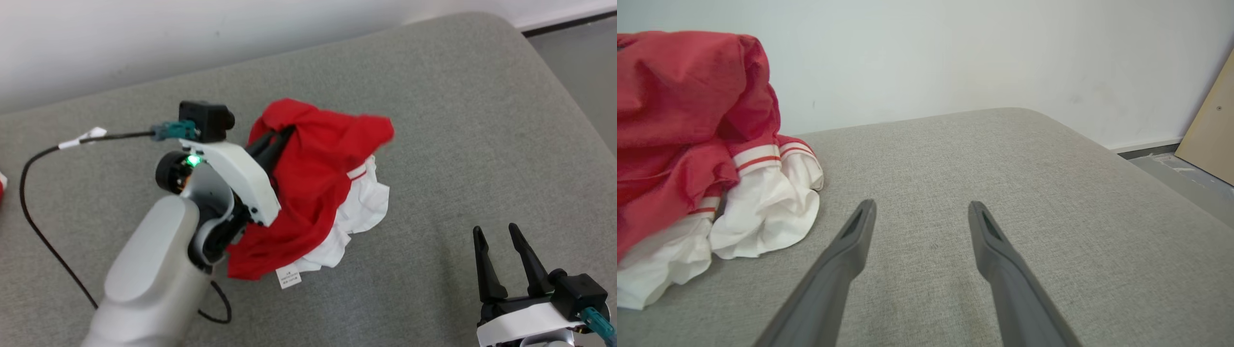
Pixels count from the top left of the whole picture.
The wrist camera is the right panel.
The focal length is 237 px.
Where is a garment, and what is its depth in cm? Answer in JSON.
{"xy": [675, 95], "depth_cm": 13.8}
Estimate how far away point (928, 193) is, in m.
0.228
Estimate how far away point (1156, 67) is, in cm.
67.1
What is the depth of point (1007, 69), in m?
0.596
